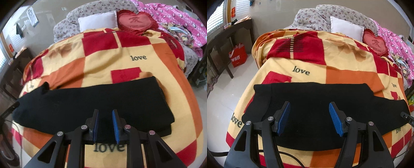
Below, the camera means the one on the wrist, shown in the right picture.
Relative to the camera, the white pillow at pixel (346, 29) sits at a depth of 23.6 inches.
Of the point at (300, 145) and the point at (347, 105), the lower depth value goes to the point at (300, 145).
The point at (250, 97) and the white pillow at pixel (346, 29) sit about 35.6 inches from each other.
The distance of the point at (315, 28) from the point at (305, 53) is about 25.8 inches.
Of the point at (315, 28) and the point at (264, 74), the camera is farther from the point at (315, 28).
